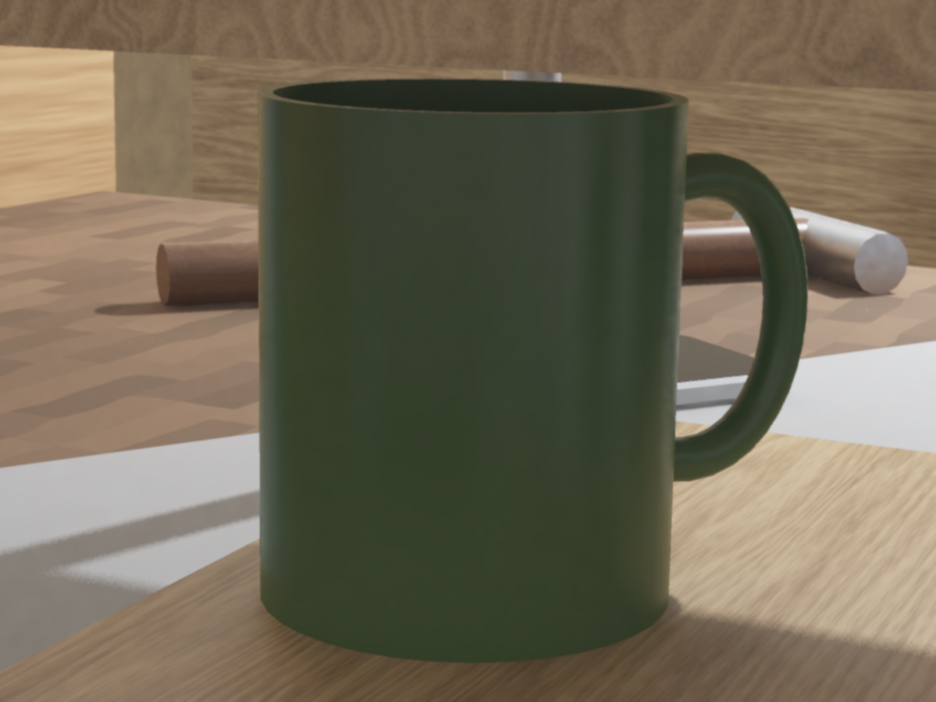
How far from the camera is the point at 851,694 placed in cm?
36.9

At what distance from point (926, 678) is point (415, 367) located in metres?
0.11

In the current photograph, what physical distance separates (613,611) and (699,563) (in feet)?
0.19

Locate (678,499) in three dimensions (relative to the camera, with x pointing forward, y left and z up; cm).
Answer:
(49.4, -5.2, -3.7)

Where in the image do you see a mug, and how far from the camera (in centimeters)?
(488, 359), 36.9 centimeters

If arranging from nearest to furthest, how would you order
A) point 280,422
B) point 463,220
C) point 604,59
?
point 604,59 → point 463,220 → point 280,422

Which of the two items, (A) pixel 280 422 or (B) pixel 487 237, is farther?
(A) pixel 280 422

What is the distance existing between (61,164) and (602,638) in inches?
30.61

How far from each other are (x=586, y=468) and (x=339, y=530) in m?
0.05

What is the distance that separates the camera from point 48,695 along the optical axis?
362mm

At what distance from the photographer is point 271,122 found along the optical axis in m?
0.38

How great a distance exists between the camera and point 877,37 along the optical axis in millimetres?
226

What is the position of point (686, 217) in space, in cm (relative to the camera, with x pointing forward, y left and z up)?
(462.0, -50.8, 31.0)

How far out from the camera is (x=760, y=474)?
518 millimetres

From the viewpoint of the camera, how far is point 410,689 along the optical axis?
0.37 metres

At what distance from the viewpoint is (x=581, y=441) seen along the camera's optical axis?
0.38m

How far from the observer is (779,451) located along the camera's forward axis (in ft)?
1.78

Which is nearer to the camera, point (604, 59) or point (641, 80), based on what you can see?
point (604, 59)
